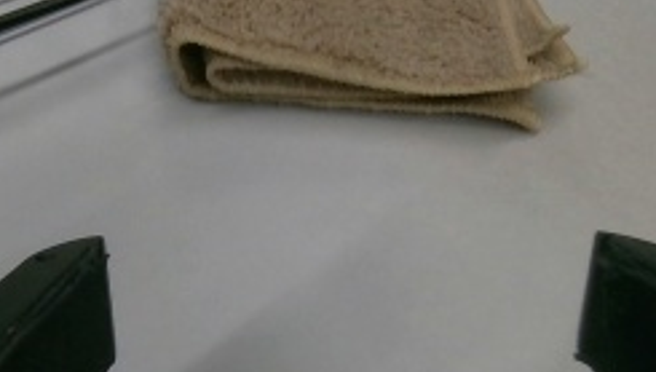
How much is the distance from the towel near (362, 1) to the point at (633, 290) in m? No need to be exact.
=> 0.14 metres
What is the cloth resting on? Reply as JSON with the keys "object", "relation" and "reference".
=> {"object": "folded tan cloth", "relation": "on", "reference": "pale grey surface"}
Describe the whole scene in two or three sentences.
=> A smooth, pale grey surface fills most of the view, and a folded tan cloth with a stitched edge lies on it at the top. Two dark gripper fingers reach in from the lower left and right with nothing held between them. In the top left corner there is part of something with a dark strip and a lighter edge.
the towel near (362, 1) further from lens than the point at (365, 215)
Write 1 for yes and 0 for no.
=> 1
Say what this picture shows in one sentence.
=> A folded tan cloth lies on a plain pale grey surface, with the two dark fingers of a gripper showing at the lower left and right.
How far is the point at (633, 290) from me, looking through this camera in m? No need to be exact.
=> 0.09 metres
